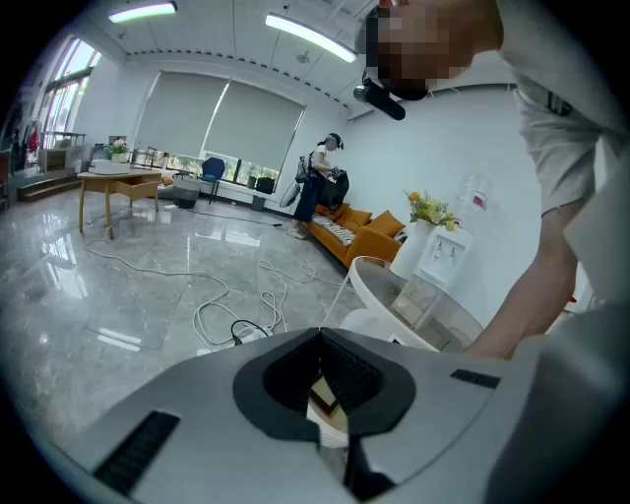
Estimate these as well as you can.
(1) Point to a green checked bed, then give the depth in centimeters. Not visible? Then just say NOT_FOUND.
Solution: NOT_FOUND
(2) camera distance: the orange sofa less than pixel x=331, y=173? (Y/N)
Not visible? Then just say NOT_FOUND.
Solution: Y
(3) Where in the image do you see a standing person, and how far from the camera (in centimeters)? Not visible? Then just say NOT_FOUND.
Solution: x=319, y=177, 178 centimeters
